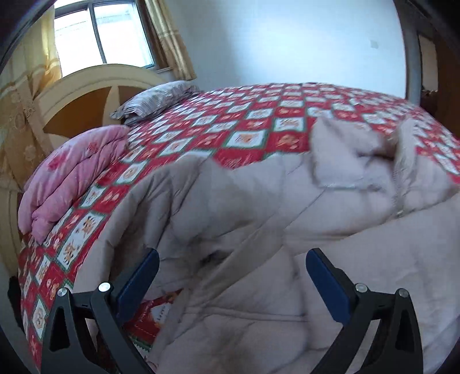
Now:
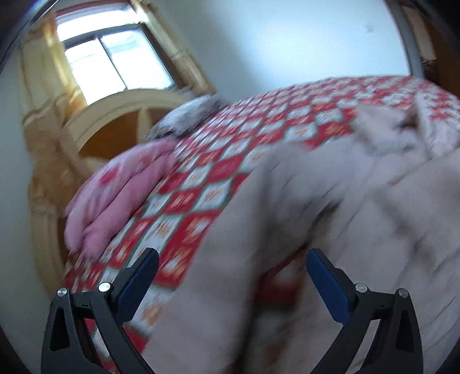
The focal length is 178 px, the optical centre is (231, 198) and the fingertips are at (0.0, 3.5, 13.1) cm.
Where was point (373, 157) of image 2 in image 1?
[319, 190]
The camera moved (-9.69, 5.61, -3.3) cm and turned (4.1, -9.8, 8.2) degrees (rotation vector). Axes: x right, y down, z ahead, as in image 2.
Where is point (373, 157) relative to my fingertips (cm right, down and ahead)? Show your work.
Same point in image 1: (319, 190)
Lens distortion: too large to triangulate
Depth ≈ 21.3 cm
Right of the camera ≈ 22.9 cm
Down from the camera ≈ -6.6 cm
Offset = (right, down, depth) - fingertips = (22.9, -6.6, 21.3) - (0.0, 3.5, 13.1) = (22.9, -10.1, 8.2) cm
Between the fingers? no
